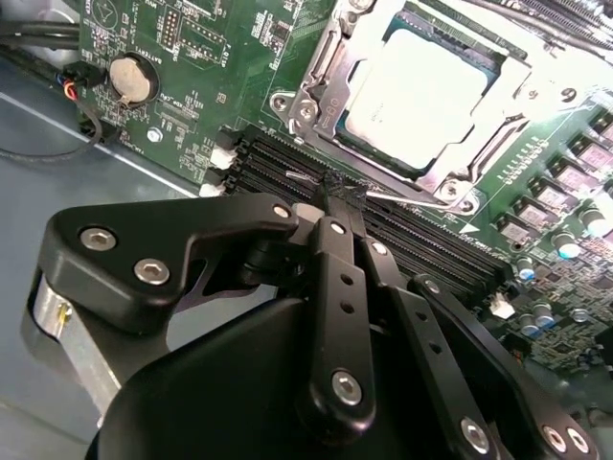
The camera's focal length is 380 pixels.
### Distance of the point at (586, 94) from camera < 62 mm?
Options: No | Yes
No

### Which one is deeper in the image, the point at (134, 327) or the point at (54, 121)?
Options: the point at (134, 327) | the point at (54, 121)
the point at (54, 121)

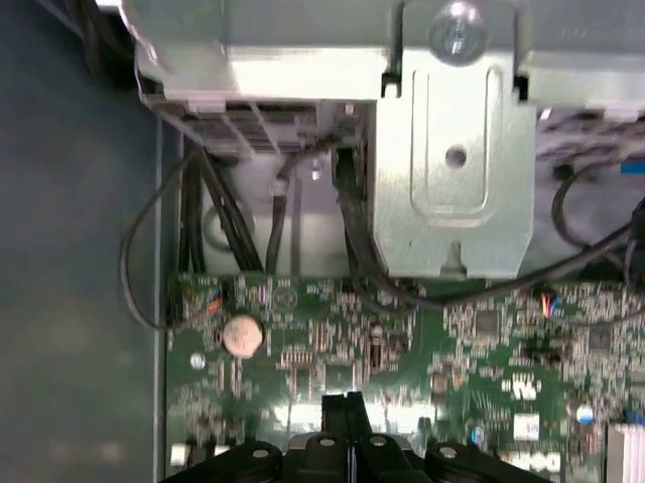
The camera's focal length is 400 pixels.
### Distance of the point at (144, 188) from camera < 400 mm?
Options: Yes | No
Yes

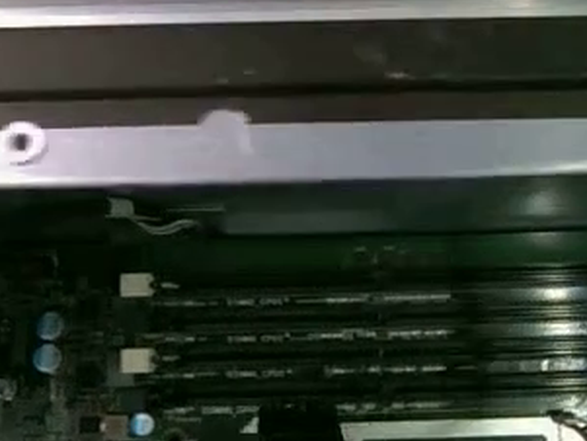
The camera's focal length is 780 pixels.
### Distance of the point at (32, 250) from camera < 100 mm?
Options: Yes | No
No

